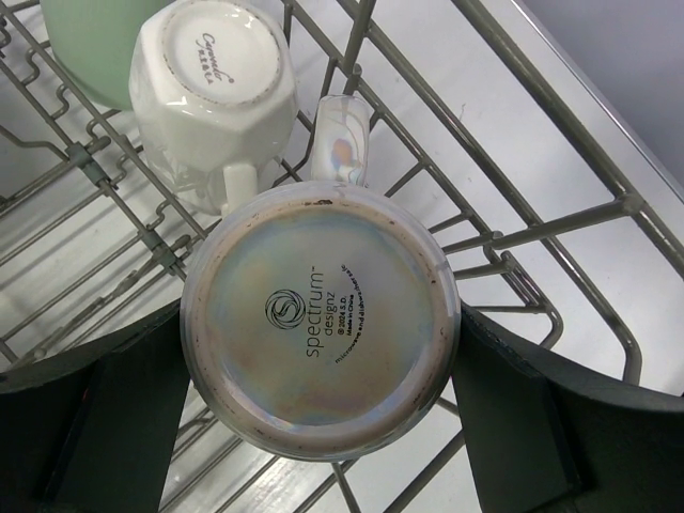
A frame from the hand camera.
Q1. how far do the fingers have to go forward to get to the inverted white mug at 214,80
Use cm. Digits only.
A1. 8.2

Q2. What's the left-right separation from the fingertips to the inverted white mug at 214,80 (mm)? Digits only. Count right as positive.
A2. -47

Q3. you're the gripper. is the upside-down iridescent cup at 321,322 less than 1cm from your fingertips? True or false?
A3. False.

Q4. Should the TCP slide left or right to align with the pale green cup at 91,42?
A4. left

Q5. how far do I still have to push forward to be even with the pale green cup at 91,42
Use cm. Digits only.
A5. 14.4

